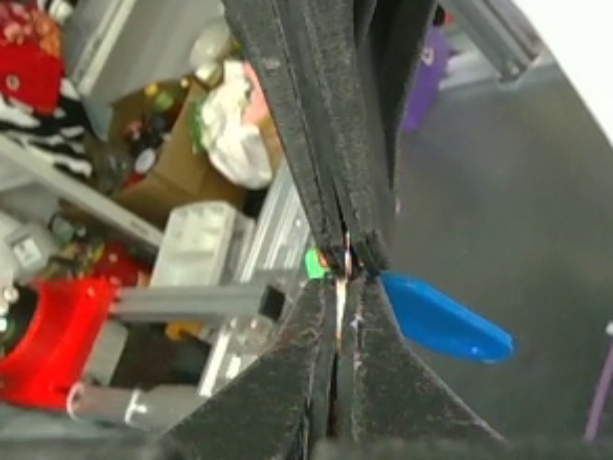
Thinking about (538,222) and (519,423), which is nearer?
(519,423)

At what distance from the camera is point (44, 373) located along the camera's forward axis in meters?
0.94

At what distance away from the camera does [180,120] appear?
214.8 cm

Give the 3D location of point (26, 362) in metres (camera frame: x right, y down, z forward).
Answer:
(-0.306, 0.144, 0.941)

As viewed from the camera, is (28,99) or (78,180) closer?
(28,99)

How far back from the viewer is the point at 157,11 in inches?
104.54

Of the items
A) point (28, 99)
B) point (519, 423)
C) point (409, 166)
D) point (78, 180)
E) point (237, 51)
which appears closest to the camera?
point (519, 423)

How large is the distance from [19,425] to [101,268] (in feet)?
4.20

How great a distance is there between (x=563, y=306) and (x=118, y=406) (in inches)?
19.07

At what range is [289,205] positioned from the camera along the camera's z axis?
87.3cm

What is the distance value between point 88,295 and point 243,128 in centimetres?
109.3

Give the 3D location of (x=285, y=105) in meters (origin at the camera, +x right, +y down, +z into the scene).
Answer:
(-0.003, -0.020, 0.135)

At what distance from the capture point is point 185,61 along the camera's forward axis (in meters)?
2.72

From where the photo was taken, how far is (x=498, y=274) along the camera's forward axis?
25.45 inches

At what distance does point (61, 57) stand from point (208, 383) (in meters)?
1.51

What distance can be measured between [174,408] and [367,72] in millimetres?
703

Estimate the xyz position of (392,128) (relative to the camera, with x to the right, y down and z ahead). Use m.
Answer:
(0.017, -0.020, 0.156)

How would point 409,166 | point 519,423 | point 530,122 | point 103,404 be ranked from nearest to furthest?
point 519,423, point 530,122, point 409,166, point 103,404

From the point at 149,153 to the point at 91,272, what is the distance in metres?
0.35

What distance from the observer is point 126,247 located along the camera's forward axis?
88.18 inches

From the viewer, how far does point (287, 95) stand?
0.440 feet

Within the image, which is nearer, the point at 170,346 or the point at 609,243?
the point at 609,243

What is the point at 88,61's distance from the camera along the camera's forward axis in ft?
6.75
